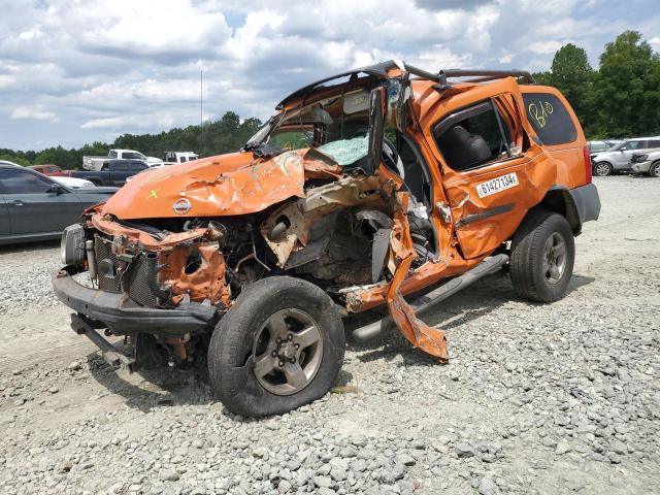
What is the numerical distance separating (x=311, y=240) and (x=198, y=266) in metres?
0.98

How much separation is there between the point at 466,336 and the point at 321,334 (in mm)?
1680

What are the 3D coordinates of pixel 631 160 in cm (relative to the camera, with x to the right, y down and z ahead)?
(1360, -393, 2556)

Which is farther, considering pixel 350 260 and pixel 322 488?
pixel 350 260

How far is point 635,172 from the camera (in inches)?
981

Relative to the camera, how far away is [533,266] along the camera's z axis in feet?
18.4

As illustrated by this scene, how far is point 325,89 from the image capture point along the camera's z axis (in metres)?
5.17

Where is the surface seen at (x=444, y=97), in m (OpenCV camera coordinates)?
(1.04, -1.36, 5.14)

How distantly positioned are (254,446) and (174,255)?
1.24 meters

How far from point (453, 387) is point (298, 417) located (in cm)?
115

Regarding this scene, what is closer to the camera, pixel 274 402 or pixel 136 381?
pixel 274 402

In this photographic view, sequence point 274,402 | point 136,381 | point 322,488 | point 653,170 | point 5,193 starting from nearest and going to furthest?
point 322,488
point 274,402
point 136,381
point 5,193
point 653,170

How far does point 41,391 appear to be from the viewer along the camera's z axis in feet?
14.0

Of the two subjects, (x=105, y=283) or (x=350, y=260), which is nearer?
(x=105, y=283)

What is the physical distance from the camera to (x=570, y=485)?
9.34 feet

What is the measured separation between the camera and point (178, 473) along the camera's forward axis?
309 centimetres

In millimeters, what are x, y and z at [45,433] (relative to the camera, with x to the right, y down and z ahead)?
(-1823, 1194, 3639)

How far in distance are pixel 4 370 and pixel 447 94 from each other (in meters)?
4.45

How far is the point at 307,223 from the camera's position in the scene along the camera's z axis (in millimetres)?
4078

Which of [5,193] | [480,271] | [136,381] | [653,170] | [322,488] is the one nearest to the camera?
[322,488]

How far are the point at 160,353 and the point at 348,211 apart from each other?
1787 millimetres

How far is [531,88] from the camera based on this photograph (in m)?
6.11

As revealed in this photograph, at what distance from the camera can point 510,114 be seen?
5.62 m
